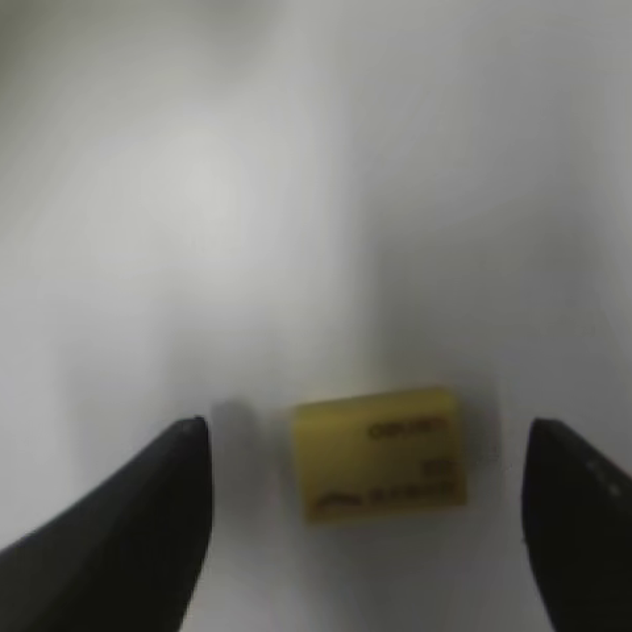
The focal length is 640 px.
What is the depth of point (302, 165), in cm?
12.6
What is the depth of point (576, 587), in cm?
9.5
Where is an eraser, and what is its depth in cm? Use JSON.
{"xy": [381, 452], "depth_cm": 12.3}
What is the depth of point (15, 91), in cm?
12.4
